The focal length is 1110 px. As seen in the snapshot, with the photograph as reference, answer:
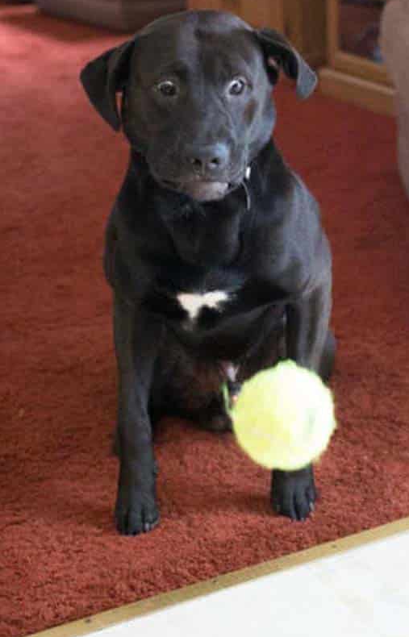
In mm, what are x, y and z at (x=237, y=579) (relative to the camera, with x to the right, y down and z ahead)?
(43, 336, 1428)

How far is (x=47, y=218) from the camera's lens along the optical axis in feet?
9.63

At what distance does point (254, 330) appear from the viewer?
5.43 feet

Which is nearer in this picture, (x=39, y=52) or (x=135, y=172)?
(x=135, y=172)

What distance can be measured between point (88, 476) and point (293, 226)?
0.52 meters

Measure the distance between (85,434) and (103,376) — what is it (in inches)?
8.3

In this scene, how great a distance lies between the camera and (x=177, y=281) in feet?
5.05

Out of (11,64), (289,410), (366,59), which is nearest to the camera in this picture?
(289,410)

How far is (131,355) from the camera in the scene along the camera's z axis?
1.64 meters

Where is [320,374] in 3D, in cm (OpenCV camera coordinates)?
(19, 9, 181)

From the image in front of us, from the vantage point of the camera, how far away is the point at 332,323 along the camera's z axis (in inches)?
86.7

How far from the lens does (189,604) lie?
4.51 ft

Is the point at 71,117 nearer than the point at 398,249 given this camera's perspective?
No

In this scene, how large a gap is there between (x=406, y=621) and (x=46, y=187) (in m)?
2.15

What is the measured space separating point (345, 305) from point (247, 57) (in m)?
0.92

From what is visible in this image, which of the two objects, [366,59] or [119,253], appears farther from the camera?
[366,59]

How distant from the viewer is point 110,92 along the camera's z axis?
150 cm

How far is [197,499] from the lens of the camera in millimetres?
1654

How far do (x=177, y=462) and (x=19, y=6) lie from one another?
207 inches

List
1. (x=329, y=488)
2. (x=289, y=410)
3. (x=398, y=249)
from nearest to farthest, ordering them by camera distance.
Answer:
(x=289, y=410), (x=329, y=488), (x=398, y=249)

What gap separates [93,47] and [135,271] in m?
3.76

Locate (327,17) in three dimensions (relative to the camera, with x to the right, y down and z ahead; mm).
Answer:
(464, -1141, 4162)

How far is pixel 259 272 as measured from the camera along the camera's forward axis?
154cm
